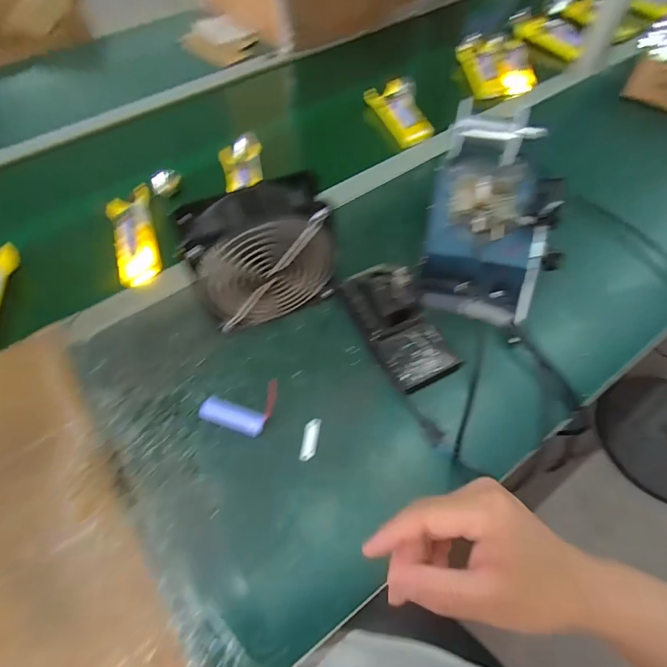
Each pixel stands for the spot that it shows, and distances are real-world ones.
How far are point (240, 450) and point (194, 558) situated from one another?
0.318 ft

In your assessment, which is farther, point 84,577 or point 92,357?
point 92,357

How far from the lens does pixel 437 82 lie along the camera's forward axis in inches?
38.59

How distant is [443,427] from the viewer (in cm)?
40.6

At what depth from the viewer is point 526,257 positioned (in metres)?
0.442

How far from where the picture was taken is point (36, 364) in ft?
1.421

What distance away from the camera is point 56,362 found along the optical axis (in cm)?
43.7

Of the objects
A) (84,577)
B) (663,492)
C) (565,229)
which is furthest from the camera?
(663,492)

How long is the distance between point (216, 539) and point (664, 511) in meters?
1.194

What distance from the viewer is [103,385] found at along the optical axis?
0.429 metres

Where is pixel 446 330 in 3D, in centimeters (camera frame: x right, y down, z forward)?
(12.7, -0.3, 44.8)

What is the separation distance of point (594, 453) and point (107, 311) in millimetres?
1192

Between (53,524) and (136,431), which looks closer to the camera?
(53,524)

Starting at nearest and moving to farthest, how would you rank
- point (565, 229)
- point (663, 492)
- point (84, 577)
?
point (84, 577) < point (565, 229) < point (663, 492)

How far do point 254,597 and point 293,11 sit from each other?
0.879 meters

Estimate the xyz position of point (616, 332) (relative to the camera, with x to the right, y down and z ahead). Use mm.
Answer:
(378, -2, 531)

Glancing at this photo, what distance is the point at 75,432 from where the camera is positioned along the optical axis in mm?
392

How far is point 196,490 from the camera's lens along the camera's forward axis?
373 mm

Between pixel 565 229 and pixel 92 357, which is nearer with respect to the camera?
pixel 92 357

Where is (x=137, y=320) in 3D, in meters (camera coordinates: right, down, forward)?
(-0.234, -0.016, 0.476)

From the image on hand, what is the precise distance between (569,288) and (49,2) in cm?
107.9

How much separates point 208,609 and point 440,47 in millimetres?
1139

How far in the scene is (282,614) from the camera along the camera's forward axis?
12.79 inches
